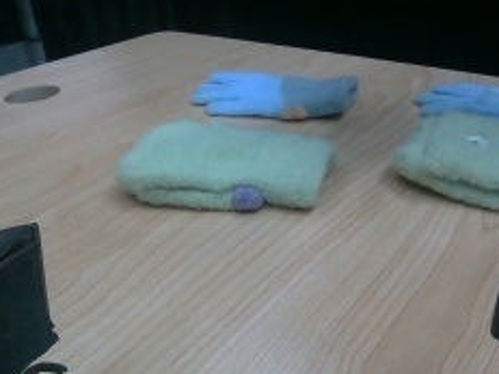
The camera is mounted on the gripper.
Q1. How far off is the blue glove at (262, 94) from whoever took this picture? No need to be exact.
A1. 368 millimeters

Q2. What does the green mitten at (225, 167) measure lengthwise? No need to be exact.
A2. 107 millimeters

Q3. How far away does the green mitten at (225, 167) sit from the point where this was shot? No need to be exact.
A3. 248 millimeters

